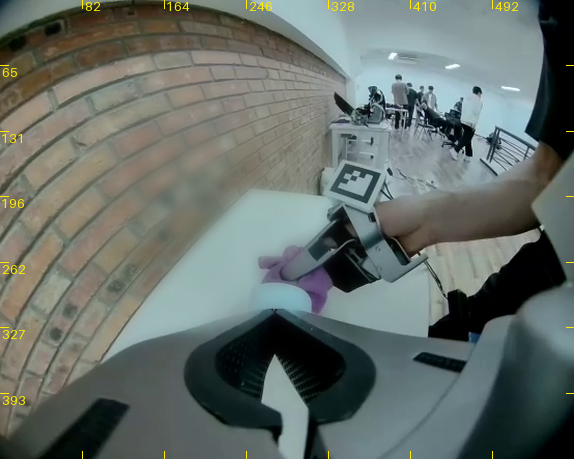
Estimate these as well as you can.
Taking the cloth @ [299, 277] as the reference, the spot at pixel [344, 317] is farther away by 6.2cm.
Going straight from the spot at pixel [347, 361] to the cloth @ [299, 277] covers 15.4cm.
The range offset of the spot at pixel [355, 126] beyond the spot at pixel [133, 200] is 111.3cm.
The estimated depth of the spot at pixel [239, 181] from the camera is 58.0cm.
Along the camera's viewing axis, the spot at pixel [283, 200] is 55.3cm out.
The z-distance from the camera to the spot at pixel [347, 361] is 4.9cm.
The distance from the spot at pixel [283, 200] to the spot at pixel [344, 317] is 41.2cm.
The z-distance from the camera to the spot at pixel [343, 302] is 28.5cm.
